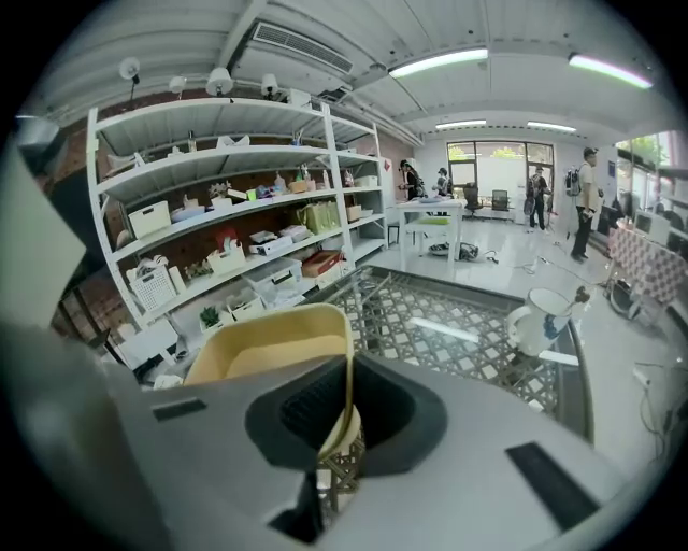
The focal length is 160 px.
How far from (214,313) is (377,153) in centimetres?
283.1

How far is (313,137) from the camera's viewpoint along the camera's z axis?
6.070 feet

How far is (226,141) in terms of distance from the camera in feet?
2.733

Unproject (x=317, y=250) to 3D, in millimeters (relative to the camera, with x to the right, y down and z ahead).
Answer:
(-446, -343, 2281)

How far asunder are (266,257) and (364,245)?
163.4 cm

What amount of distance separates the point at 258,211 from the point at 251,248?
0.567m

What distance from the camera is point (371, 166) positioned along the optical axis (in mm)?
2326

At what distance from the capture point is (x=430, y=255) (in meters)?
2.233

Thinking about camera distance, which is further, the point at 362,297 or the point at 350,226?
the point at 350,226

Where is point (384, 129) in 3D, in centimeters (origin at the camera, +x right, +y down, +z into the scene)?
(86.2, -351.6, 313.0)

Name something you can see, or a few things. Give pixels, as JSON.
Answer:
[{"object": "white mug", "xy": [540, 318]}]

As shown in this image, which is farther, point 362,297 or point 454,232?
point 454,232

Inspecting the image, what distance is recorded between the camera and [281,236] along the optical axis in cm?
147.6

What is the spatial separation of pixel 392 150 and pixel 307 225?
3.924 metres

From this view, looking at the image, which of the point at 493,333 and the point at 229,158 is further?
the point at 229,158

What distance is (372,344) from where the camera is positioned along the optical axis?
0.294m

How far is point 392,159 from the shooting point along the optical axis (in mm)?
3790

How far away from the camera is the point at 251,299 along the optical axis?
1.349 meters
